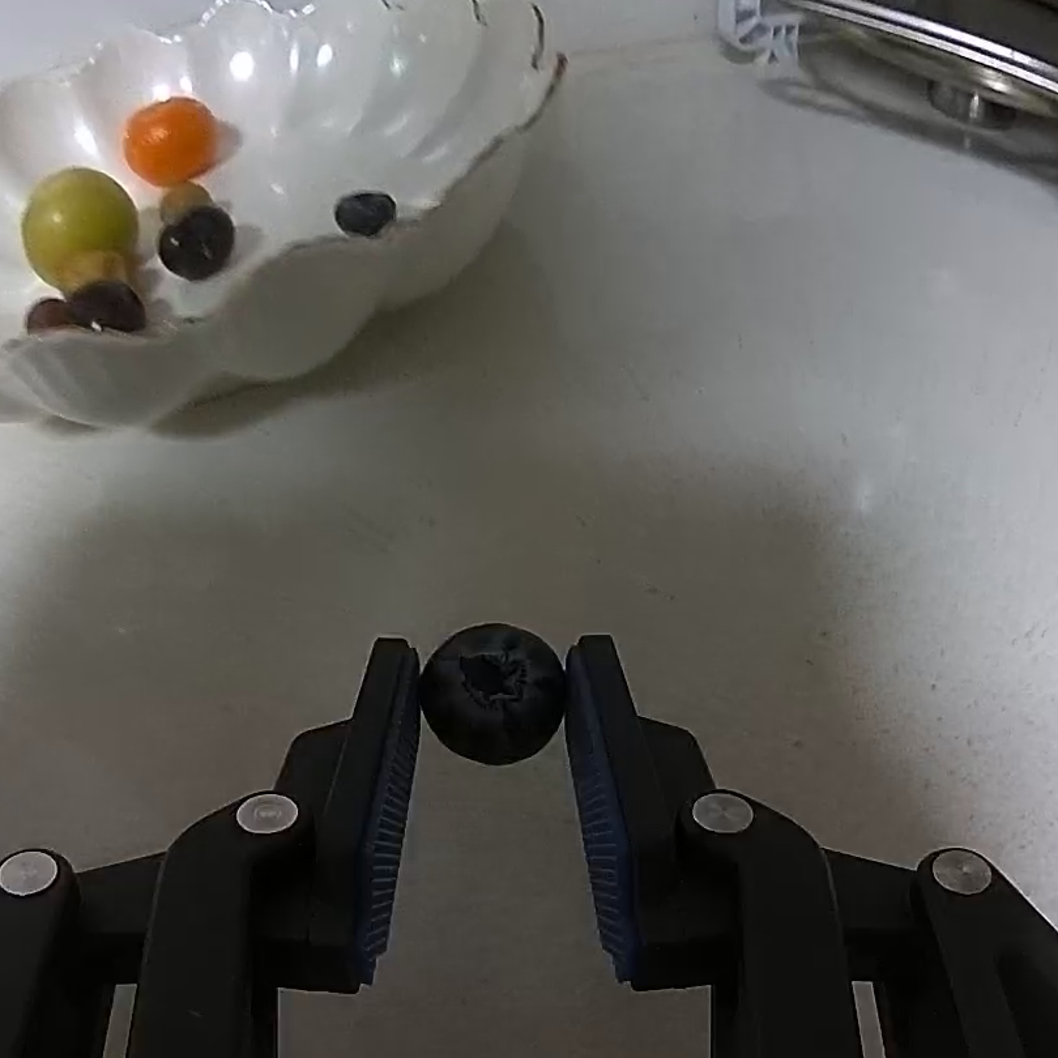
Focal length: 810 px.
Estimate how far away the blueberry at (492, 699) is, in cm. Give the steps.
Physical size: about 2.2 cm
Edges: (492, 623), (492, 766)
Size in pixels = 766 - 623 = 143 px
Distance from the camera = focal length * physical size / size in pixels = 810 * 2.2 / 143 = 12.5 cm
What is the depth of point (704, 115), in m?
0.365
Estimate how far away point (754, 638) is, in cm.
17.6
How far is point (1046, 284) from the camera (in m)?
0.259
